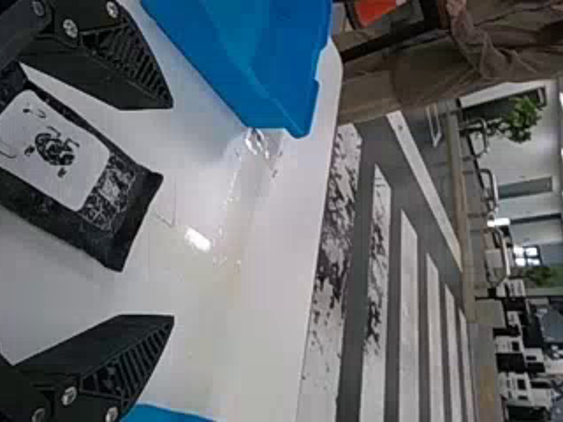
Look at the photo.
[request] Which is nearer in depth, the point at column 115, row 262 or the point at column 303, row 78?
[reply] That would be the point at column 115, row 262.
[request] closest to cam between the point at column 414, row 331 and the point at column 152, row 192?
[reply] The nearer one is the point at column 152, row 192.
[request] The point at column 143, row 291 is how far from the camera?
[reply] Its depth is about 0.311m.
